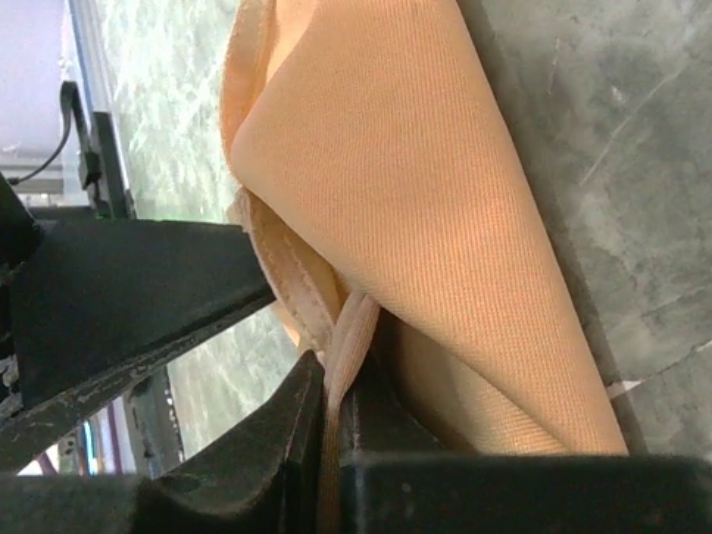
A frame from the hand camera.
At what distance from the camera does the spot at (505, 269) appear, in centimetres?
About 9.6 cm
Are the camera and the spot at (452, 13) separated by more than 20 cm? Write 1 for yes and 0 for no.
0
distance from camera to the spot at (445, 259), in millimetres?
About 98 mm
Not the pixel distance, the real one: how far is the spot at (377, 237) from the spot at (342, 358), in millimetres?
About 26 mm
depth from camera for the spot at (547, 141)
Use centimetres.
About 10.5 cm
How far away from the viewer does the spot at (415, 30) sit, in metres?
About 0.105 m
